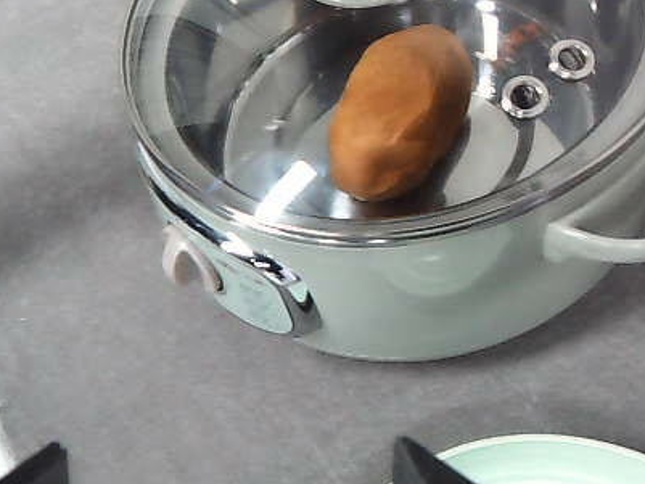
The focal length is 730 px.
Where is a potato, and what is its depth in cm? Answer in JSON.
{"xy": [401, 111], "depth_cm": 32.8}
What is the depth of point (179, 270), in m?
0.334
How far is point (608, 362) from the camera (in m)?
0.353
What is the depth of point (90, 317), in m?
0.445
